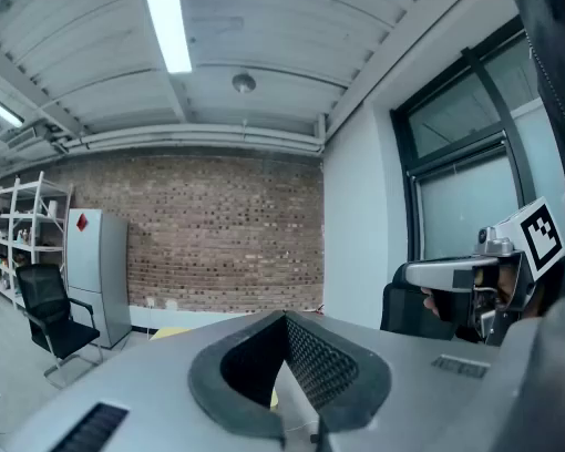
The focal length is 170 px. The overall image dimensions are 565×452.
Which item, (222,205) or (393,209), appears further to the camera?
(222,205)

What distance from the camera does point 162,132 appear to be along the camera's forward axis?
1624 millimetres

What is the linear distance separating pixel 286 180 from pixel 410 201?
1.530 metres

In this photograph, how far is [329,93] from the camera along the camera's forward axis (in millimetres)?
1576

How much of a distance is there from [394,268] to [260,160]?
6.632 ft

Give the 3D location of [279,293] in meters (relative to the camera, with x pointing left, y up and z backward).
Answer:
(0.037, -0.880, -2.102)

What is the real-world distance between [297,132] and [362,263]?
1.872 m

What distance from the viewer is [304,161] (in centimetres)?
235.9

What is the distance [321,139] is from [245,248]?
65.91 inches

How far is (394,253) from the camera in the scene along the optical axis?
1197 millimetres

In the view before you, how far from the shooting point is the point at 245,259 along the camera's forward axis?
6.721ft

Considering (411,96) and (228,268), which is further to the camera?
(228,268)

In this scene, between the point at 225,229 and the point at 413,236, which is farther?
the point at 225,229

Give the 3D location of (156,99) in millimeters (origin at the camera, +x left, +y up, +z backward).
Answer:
(1508, 1532, -1454)

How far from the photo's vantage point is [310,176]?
2.356 metres

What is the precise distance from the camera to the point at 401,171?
130.0cm

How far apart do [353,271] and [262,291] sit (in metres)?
1.154

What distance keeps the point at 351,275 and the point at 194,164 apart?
7.684 feet

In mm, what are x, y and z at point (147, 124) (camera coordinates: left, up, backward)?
(1903, 1446, -1794)

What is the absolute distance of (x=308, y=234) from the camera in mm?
2265

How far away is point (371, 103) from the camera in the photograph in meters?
1.318
